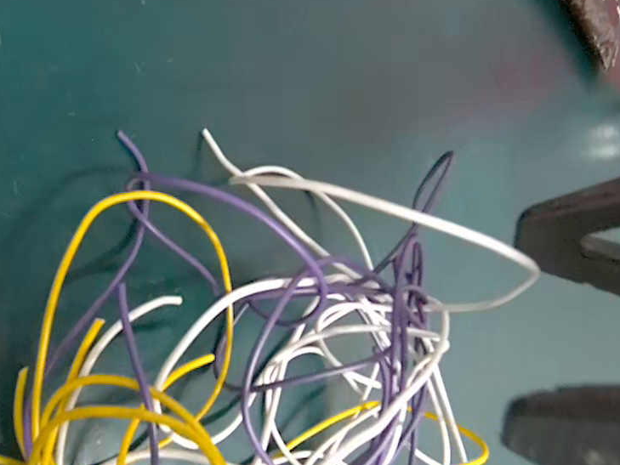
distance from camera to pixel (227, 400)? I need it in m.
It's about 0.174 m away.
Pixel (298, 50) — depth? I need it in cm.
Close to 21.6 cm.
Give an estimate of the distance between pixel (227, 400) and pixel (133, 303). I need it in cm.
Straight line: 4.4 cm.
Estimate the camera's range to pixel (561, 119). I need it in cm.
Depth: 37.6 cm.
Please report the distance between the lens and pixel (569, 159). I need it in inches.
Somewhere near 14.9 in.
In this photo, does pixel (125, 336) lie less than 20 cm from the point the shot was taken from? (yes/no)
yes
